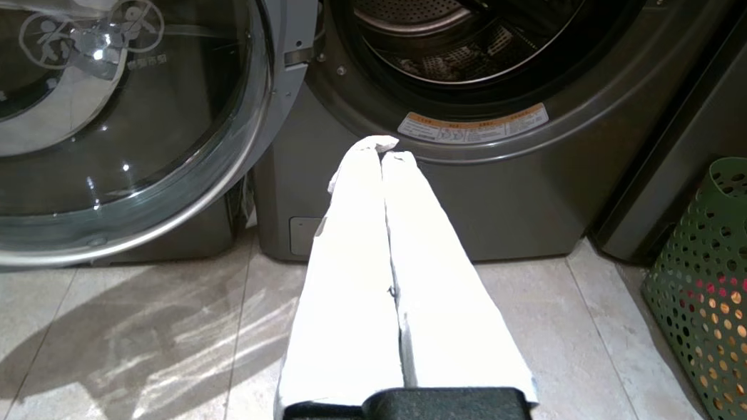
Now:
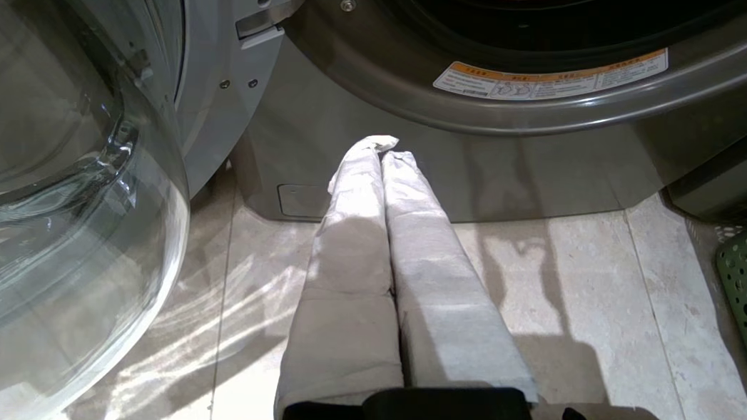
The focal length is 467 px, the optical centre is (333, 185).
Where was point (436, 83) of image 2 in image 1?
[400, 129]
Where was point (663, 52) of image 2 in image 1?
[542, 106]
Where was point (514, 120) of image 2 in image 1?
[454, 155]
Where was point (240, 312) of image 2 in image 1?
[254, 330]
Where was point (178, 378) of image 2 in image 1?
[199, 381]
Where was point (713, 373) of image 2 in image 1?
[654, 378]
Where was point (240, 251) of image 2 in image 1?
[254, 286]
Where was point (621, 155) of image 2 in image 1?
[539, 189]
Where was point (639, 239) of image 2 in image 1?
[580, 279]
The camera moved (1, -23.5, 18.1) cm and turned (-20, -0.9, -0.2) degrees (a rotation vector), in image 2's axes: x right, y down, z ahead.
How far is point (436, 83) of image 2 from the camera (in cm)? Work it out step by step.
Match in image 1: (400, 129)
Lens distortion: small
With the camera's turn undone = (400, 129) rotated by (20, 0.9, 0.2) degrees = (416, -51)
Disparity in y = -51 − 83 = -134 px
Pixels from centre = -51 − 185 = -236 px
Depth = (focal length × move down − pixels from centre × move ahead) ÷ disparity = (467 × (-23.5) − (-236) × 18.1) ÷ (-134) = (-10974.5 − (-4271.6)) ÷ (-134) = -6702.9 ÷ (-134) = 50.0 cm
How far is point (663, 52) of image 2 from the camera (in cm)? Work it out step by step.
Match in image 1: (542, 106)
Lens distortion: small
With the camera's turn undone = (542, 106) rotated by (20, 0.9, 0.2) degrees = (580, -81)
Disparity in y = -81 − 52 = -133 px
Pixels from centre = -81 − 185 = -266 px
Depth = (focal length × move down − pixels from centre × move ahead) ÷ disparity = (467 × (-23.5) − (-266) × 18.1) ÷ (-133) = (-10974.5 − (-4814.6)) ÷ (-133) = -6159.9 ÷ (-133) = 46.3 cm
